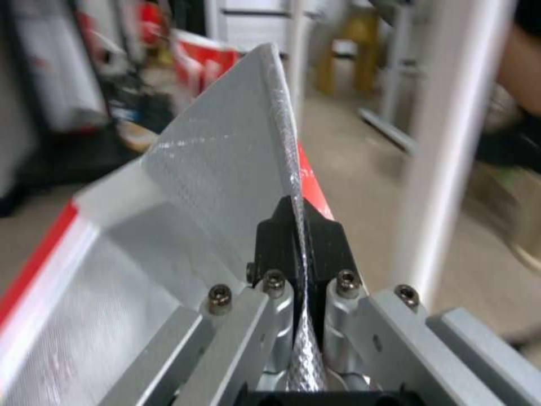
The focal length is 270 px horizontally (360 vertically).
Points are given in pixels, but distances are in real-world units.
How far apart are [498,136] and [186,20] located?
2.461 m

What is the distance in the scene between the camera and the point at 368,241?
75.6 cm

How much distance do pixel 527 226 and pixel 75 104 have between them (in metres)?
1.383

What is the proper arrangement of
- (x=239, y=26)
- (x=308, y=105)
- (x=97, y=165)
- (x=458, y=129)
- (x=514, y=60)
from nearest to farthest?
(x=458, y=129), (x=514, y=60), (x=97, y=165), (x=308, y=105), (x=239, y=26)

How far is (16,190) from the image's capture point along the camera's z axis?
811mm

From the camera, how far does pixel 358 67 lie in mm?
2029

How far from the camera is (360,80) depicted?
204.9 centimetres

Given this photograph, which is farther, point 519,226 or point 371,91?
point 371,91

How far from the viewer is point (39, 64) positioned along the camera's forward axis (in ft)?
2.709

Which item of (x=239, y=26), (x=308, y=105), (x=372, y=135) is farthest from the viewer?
(x=239, y=26)

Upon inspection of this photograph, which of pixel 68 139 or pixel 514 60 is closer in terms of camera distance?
pixel 514 60

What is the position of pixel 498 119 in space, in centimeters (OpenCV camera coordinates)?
(69.9, -19.5, 84.1)

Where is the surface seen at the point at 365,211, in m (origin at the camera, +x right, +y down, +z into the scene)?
(0.293, 0.018, 0.865)

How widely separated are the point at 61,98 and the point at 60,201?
0.257 meters

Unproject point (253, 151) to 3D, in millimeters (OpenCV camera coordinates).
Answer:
(-12, -25, 177)

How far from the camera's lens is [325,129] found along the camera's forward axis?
1399mm

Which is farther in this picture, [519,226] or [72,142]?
[72,142]

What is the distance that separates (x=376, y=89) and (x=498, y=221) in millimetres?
1423

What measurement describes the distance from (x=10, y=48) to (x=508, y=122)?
143.3 cm

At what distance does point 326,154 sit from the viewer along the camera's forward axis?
117.3 cm

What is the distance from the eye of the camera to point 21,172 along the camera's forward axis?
81.1cm

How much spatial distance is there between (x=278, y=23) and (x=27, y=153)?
234.3 cm

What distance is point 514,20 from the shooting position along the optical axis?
0.683 meters
